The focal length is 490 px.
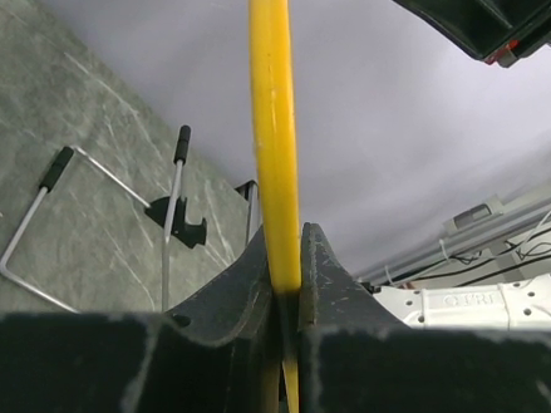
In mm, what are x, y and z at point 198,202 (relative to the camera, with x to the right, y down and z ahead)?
(-94, -5, 622)

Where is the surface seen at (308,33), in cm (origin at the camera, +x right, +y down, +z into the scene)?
(4.1, -21.6, 59.8)

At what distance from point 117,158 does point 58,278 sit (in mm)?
162

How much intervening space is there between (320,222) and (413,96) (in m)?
0.271

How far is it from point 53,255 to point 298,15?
380mm

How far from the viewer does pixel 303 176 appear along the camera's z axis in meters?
0.757

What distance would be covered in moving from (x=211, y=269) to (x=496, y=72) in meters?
0.458

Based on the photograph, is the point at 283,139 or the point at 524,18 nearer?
the point at 283,139

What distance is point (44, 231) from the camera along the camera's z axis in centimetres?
41.5

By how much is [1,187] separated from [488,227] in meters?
0.694

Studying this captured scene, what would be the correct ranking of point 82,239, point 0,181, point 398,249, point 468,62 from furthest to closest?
1. point 398,249
2. point 468,62
3. point 82,239
4. point 0,181

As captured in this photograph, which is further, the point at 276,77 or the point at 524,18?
the point at 524,18

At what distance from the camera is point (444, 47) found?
0.613m

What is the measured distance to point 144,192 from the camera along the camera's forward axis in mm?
542

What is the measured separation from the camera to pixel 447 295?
48.6 centimetres

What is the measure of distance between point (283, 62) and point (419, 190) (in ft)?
2.464

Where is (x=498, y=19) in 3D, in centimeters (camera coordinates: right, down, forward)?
(11.8, -9.8, 24.3)

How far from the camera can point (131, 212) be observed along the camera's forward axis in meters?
0.511

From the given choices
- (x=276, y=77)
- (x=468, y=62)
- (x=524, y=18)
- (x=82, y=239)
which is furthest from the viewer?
(x=468, y=62)

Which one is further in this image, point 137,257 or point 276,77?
point 137,257

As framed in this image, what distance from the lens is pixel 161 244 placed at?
1.721ft

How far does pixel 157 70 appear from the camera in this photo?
623 millimetres

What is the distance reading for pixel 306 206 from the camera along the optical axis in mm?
802
